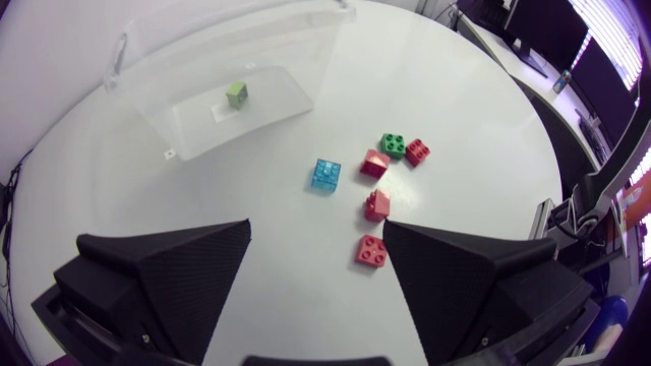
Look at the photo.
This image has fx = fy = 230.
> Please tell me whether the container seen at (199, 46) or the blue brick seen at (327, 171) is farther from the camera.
That would be the blue brick.
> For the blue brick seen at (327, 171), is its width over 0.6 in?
Yes.
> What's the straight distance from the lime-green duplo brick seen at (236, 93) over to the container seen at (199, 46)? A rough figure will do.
Just about 4 in.
